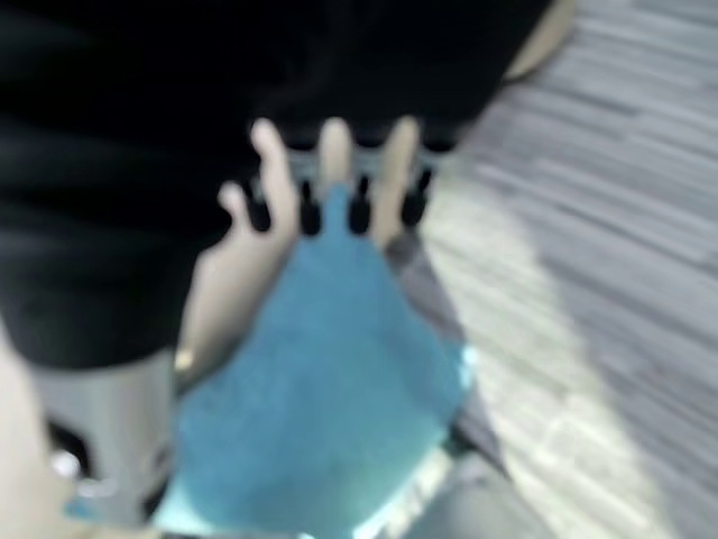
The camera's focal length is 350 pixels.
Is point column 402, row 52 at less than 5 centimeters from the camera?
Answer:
Nope
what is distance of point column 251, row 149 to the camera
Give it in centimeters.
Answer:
6.7
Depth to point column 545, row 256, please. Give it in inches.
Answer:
23.7
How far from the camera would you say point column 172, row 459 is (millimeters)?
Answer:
117
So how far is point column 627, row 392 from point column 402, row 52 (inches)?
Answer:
23.9
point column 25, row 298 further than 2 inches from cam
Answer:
Yep
